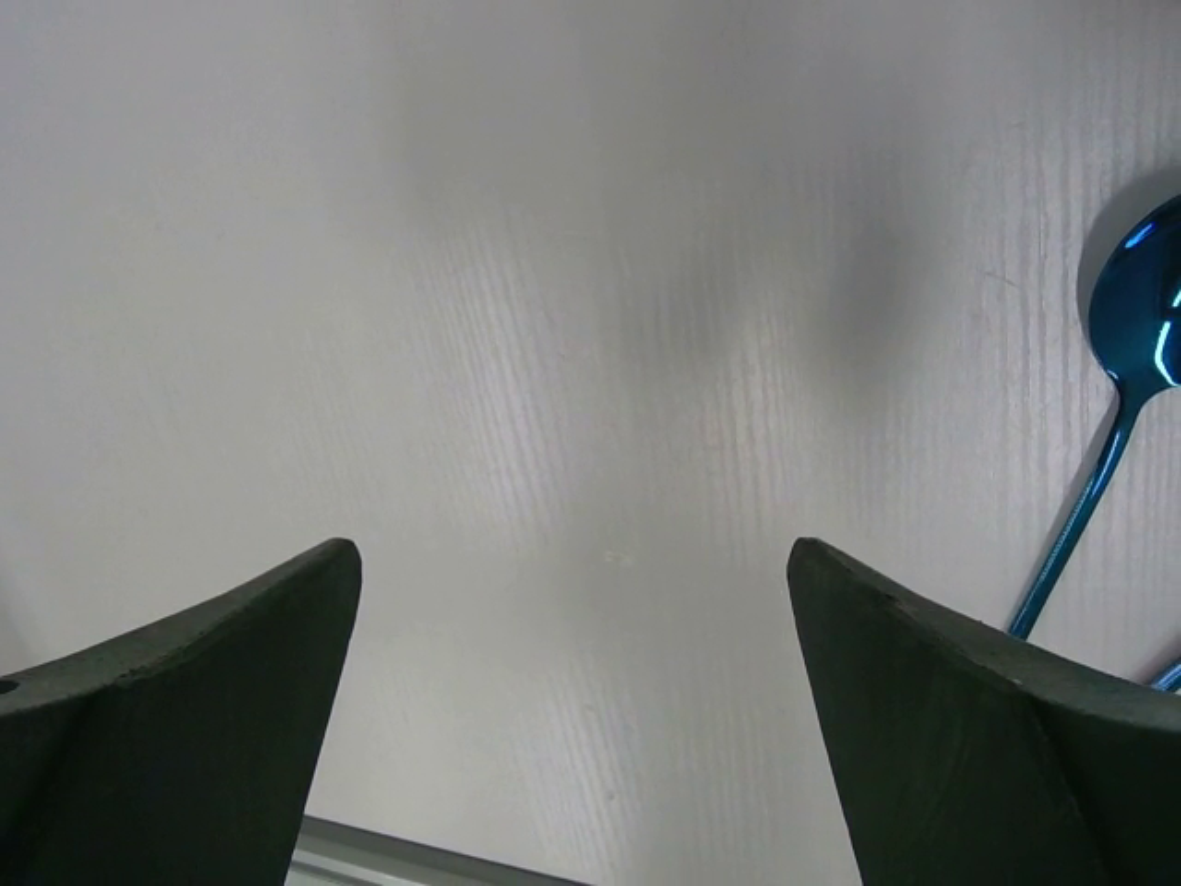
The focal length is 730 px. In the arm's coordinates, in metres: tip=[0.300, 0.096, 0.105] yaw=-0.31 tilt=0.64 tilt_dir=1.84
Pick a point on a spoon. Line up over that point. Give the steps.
Spoon: pixel (1133, 314)
Where the gripper would land: (682, 423)
Gap right in the image ≈ 0.109 m
Gap up in the image ≈ 0.043 m
Image right, in the arm's axes = (cos(yaw), sin(yaw)) = (cos(-0.31), sin(-0.31)) = (0.952, -0.305)
Image up, in the arm's axes = (-sin(yaw), cos(yaw)) = (0.305, 0.952)
Move = gap right × image right + gap up × image up = 0.109 × (0.952, -0.305) + 0.043 × (0.305, 0.952) = (0.117, 0.008) m
Goal = tip + move = (0.300, 0.096) + (0.117, 0.008) = (0.417, 0.104) m
Length of the move = √(0.117² + 0.008²) = 0.117 m
Lined up to begin with (within 0.02 m)? 0.117 ≥ 0.02, so no
